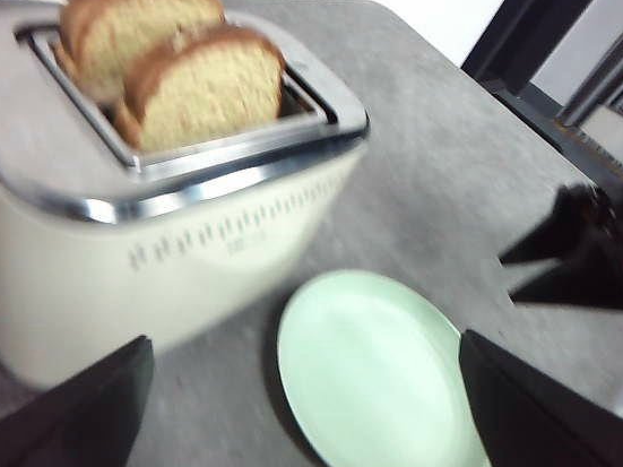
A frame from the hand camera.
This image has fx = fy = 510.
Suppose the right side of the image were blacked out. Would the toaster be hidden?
No.

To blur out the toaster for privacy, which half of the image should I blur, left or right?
Left.

